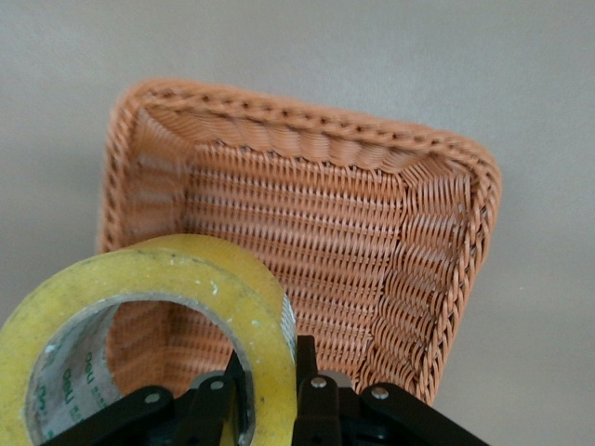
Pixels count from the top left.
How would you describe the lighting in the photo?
Dim and fairly even.
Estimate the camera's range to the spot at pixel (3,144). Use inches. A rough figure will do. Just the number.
11
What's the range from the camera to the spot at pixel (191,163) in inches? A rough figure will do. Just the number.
11
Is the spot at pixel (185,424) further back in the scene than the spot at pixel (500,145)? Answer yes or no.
No
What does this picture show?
A black gripper holds a roll of yellow tape over a woven, orange-brown basket on a plain grey surface.
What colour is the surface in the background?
The surface is grey.
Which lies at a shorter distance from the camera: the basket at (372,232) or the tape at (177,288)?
tape
